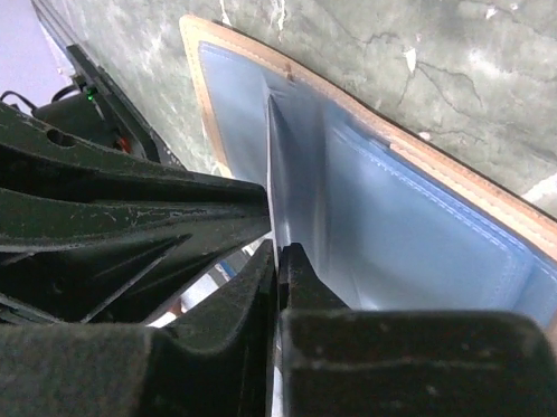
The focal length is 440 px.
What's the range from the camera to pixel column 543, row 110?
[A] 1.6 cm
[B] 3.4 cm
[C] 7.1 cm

C

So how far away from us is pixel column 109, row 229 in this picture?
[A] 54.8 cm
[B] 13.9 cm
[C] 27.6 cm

B

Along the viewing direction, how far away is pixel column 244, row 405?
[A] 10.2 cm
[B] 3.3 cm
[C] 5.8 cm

C

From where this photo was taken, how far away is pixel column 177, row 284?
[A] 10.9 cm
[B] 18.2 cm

B

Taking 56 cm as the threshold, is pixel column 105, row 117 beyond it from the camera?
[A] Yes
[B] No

B

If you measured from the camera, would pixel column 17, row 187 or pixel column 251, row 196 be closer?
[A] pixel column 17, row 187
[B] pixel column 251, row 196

A

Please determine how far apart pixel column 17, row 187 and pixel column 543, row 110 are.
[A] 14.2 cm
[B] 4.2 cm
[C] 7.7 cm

A

